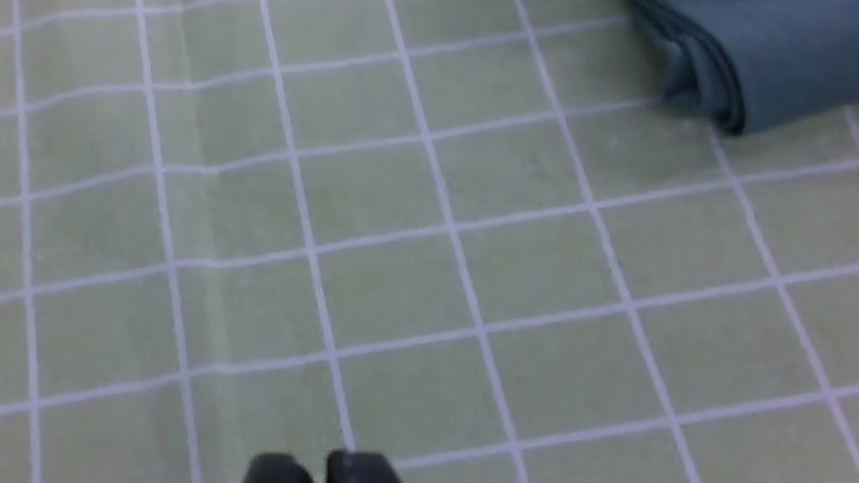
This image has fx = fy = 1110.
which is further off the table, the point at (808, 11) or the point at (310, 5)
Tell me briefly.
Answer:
It's the point at (808, 11).
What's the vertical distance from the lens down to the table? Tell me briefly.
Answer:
It's 0.314 m up.
